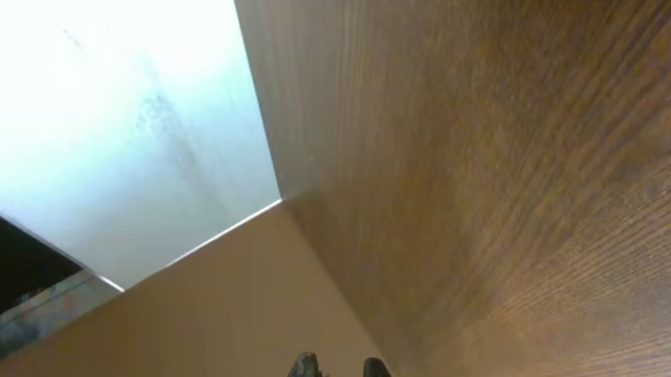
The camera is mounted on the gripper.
> Which of the point at 2,262 or the point at 547,321 is the shorter distance from the camera?
The point at 547,321.
> Which of the point at 164,27 or the point at 586,226 is the shorter distance from the camera?
The point at 586,226.
> Which of the point at 100,66 or the point at 524,194 is the shorter distance from the camera?
The point at 524,194.
> What's the z-distance of the point at 10,147 from the camera in mm?
520 mm.
> How far is it from the point at 524,194 over to the point at 10,147 in mm?
547 mm.
